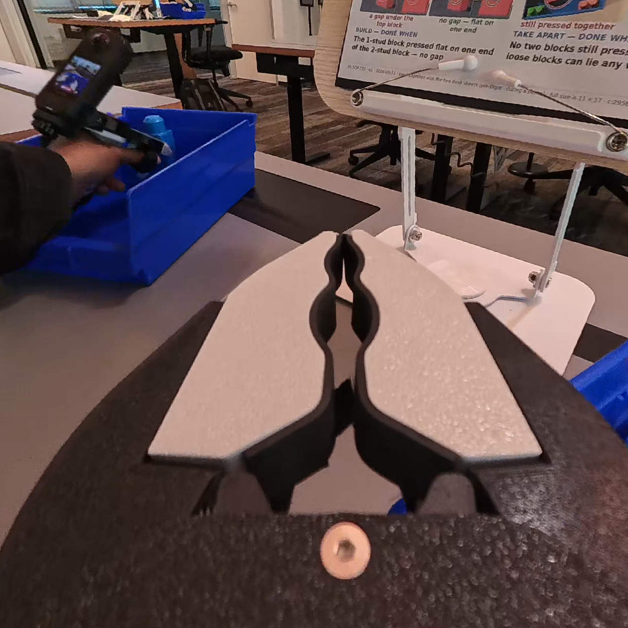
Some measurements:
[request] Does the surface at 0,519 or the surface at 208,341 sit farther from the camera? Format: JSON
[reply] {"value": "surface at 0,519"}
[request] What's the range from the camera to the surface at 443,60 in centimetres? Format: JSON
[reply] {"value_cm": 27.6}
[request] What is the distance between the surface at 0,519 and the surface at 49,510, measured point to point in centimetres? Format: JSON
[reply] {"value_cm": 24.0}
